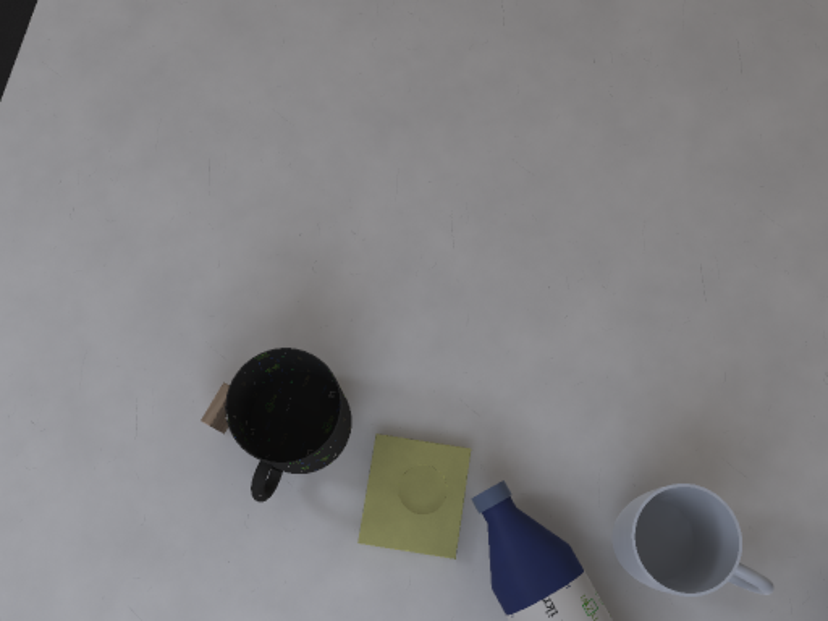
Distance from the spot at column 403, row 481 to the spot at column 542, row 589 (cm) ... 14.5
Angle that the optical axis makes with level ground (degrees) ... 76
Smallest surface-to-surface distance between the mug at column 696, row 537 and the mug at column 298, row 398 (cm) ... 22.2
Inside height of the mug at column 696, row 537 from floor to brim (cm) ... 9.5
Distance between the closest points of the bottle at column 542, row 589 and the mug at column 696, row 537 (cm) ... 2.9
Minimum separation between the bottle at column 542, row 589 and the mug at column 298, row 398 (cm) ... 11.1
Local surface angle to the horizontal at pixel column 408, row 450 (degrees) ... 0
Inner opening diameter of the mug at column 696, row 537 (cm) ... 7.3
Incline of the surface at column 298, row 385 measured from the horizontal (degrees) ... 0
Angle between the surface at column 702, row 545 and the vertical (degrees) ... 6
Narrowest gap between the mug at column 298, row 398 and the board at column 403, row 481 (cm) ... 2.2
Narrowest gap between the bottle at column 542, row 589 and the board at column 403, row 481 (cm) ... 1.5
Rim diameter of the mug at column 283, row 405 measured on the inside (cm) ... 8.3
